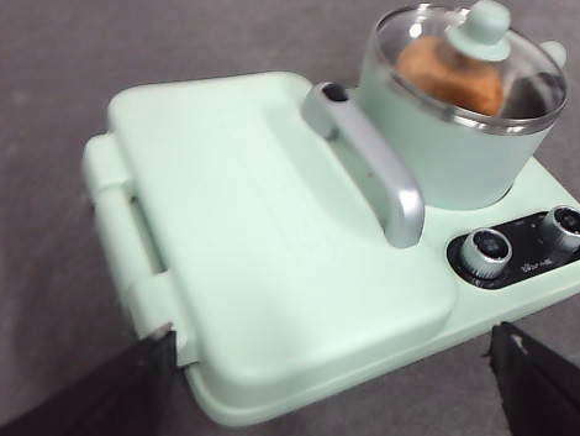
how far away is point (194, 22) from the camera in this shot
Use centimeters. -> It's about 66.5cm away.
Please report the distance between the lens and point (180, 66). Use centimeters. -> Somewhere near 60.2cm.
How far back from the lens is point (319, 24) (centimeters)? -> Close to 71.0cm.
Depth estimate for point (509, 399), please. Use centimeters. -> The depth is 10.8cm.
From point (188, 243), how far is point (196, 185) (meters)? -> About 0.049m, straight-line.
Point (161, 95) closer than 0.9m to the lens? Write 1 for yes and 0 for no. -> 1
